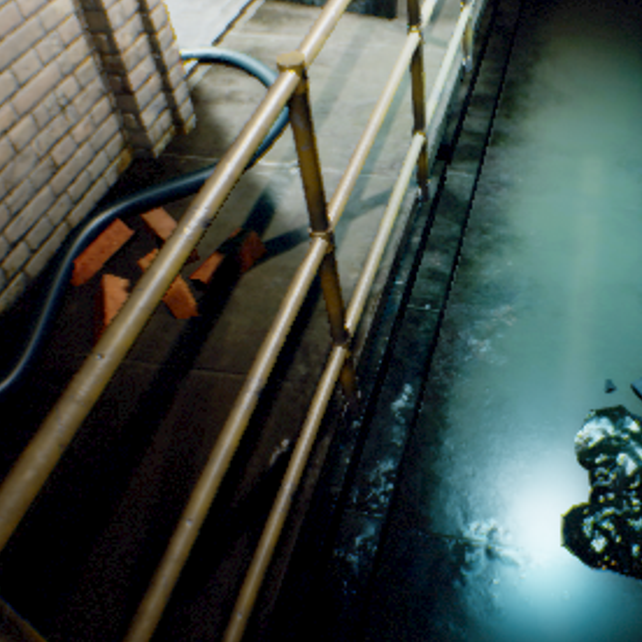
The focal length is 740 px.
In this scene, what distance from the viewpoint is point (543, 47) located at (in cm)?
616

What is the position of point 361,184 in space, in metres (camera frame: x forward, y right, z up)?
(3.47, 0.21, 0.63)

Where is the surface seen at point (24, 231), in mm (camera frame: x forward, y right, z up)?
(3186, -1111, 352)

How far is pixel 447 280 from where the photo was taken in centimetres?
420

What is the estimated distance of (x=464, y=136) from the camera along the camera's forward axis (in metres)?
5.14

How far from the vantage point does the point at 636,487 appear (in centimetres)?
321

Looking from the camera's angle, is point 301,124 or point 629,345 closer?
point 301,124

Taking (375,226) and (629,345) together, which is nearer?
(375,226)

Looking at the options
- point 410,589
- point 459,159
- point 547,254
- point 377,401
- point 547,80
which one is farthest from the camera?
point 547,80

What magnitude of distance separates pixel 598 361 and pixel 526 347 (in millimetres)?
395

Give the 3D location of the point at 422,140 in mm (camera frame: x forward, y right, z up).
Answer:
(3202, 456, 785)

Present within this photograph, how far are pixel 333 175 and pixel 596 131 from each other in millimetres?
2689

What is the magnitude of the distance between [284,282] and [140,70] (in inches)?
50.0

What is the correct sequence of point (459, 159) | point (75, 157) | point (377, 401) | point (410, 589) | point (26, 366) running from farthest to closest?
point (459, 159), point (377, 401), point (75, 157), point (410, 589), point (26, 366)

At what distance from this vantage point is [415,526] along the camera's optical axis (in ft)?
10.9

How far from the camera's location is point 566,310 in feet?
13.3

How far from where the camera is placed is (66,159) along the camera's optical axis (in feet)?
11.0

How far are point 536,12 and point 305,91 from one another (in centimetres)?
573

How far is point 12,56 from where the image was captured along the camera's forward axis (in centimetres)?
299

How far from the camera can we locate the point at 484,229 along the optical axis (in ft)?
15.2

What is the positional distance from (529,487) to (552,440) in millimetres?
287

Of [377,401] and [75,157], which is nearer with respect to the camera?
[75,157]

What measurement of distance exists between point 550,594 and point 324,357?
1.40 m
